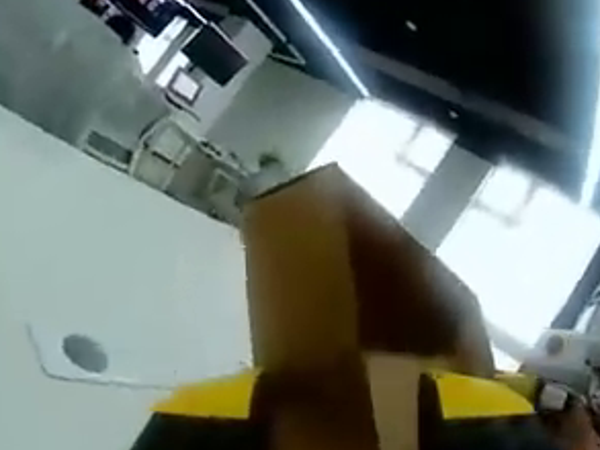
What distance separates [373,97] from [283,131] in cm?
127.6

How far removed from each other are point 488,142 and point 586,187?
1328mm

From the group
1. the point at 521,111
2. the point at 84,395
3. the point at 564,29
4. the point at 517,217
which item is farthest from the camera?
the point at 517,217

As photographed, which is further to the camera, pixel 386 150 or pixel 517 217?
pixel 386 150

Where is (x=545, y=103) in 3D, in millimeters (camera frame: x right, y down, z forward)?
(2169, -1053, 3259)

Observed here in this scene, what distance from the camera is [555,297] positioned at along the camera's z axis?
12.717ft

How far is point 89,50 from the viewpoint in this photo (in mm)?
859

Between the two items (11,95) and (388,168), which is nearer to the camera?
(11,95)

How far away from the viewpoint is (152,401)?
272mm

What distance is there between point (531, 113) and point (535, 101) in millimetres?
272

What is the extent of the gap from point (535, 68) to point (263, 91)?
13.000 feet

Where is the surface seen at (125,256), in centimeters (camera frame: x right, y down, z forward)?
(-20.2, 3.9, 47.1)

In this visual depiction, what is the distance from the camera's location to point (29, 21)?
71.8 centimetres

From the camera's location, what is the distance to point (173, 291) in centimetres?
47.8

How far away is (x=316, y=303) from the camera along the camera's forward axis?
0.388ft

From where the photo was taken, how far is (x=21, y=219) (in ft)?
1.15

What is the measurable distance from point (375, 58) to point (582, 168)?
260.3 cm

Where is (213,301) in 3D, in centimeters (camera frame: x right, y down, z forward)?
(-11.0, 9.9, 54.0)

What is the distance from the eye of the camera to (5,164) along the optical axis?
41.5 centimetres

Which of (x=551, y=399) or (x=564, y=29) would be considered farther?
(x=564, y=29)

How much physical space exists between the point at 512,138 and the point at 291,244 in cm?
486.2

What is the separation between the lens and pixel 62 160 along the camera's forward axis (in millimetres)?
589

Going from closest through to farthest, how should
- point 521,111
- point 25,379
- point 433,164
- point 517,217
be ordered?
point 25,379
point 521,111
point 517,217
point 433,164
